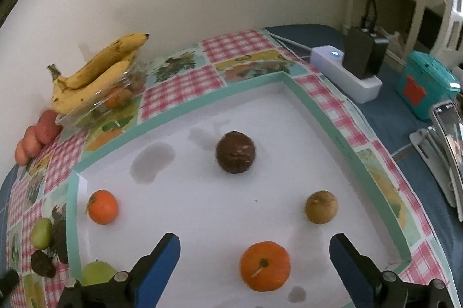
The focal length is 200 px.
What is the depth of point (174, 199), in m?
0.176
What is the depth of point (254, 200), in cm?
17.0
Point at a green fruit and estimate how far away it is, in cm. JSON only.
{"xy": [96, 271], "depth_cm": 11.5}
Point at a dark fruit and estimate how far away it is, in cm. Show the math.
Pixel: (235, 149)
Edge pixels: (224, 170), (247, 135)
Size in the image = √((247 - 224)² + (170 - 135)²) = 42 px
True size ≈ 3.5 cm
Distance = focal length × true size / size in the image = 200 × 3.5 / 42 = 16.7 cm
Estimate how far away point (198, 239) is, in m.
0.158
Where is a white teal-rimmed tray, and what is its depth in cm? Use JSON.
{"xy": [161, 170], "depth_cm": 19.1}
